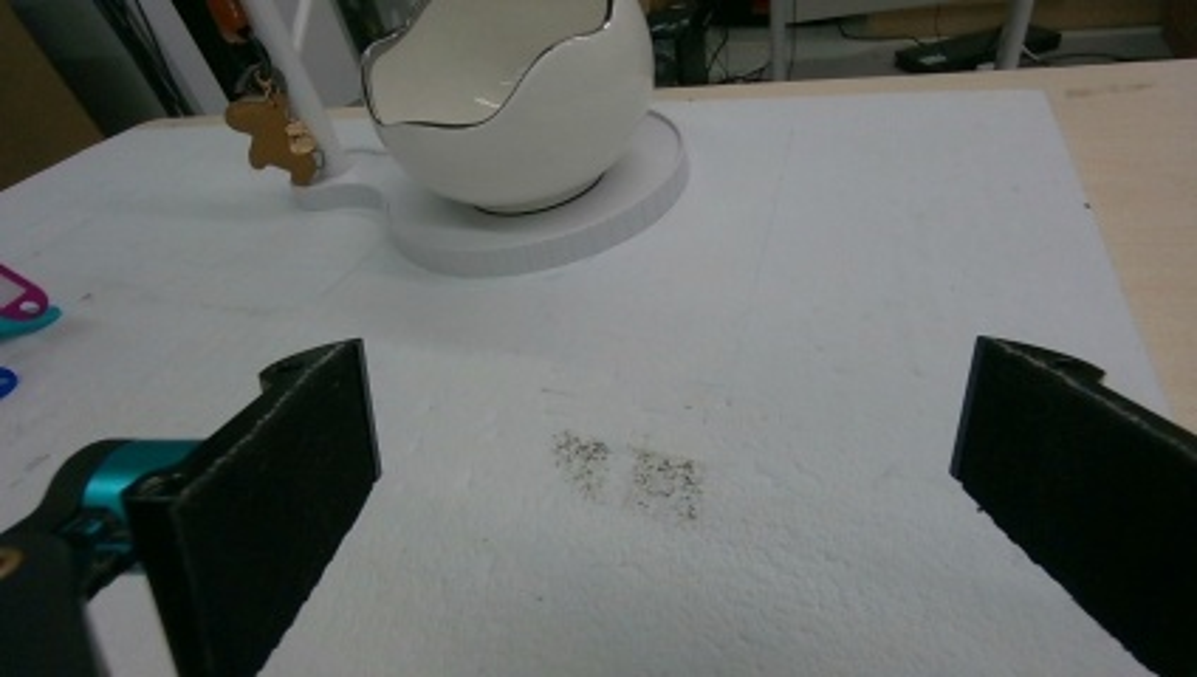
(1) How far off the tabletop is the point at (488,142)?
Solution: 6 centimeters
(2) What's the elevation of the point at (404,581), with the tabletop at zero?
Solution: 0 centimeters
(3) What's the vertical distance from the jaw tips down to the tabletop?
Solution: 7 centimeters
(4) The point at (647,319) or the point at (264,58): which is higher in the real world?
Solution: the point at (264,58)
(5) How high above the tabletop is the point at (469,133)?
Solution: 7 centimeters
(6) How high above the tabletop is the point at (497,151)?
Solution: 6 centimeters
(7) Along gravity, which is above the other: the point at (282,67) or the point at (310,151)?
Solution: the point at (282,67)
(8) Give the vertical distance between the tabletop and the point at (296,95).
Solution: 6 centimeters
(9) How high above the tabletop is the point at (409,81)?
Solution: 7 centimeters
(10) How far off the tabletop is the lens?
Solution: 15 centimeters
